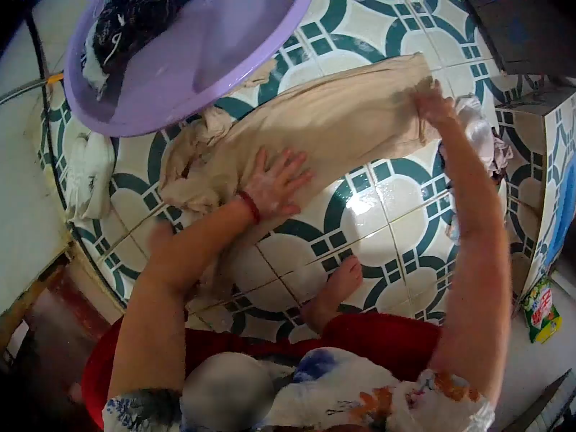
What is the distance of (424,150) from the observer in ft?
1.343

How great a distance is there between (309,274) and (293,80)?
1.440ft

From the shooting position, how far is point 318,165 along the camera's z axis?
1.405 feet

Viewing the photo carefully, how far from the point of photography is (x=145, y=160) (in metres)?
0.408

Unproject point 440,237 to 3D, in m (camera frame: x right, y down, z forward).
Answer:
(0.415, 0.058, 0.499)

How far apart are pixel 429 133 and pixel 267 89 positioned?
36.2cm

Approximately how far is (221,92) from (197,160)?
18.4cm

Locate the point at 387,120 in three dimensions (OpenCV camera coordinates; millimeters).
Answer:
(203, -198, 393)

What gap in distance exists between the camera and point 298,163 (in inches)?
16.40

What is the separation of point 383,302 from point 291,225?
15.29 inches

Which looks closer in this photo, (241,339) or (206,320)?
(241,339)

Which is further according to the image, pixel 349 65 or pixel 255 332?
pixel 255 332

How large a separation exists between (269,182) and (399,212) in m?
0.308

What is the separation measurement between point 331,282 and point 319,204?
0.640 ft

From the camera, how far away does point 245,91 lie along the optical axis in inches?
14.82

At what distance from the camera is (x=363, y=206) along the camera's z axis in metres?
0.469

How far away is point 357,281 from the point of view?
51.7 cm

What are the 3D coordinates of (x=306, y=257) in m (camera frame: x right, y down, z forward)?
(0.044, 0.099, 0.516)

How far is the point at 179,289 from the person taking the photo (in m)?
0.254

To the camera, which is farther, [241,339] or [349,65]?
[241,339]

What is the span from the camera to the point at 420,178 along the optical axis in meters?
0.440
